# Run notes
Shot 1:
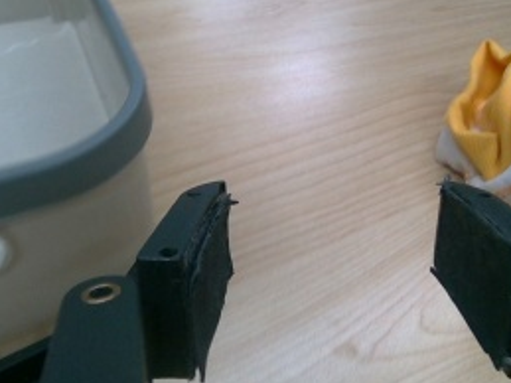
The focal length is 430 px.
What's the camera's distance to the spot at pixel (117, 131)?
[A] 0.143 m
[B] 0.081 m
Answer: [A] 0.143 m
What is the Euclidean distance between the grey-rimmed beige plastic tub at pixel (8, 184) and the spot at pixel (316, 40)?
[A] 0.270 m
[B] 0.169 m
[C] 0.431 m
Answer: [A] 0.270 m
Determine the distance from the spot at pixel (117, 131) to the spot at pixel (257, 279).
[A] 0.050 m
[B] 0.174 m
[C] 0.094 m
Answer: [C] 0.094 m
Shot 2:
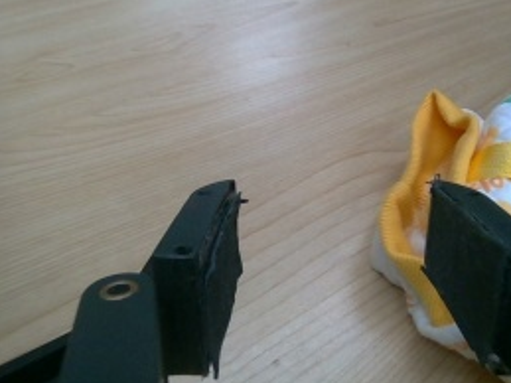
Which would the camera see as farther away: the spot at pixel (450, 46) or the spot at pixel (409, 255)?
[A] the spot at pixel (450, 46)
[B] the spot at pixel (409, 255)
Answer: [A] the spot at pixel (450, 46)
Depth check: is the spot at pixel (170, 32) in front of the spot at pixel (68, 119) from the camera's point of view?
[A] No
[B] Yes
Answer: [A] No
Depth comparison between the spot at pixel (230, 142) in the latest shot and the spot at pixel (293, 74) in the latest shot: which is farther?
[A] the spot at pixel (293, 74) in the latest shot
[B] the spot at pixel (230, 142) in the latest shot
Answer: [A] the spot at pixel (293, 74) in the latest shot
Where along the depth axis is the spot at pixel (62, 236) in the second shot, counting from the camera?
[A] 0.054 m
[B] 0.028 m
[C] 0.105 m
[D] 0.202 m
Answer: [D] 0.202 m
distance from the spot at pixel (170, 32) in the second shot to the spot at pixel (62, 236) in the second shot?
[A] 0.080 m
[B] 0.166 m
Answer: [B] 0.166 m
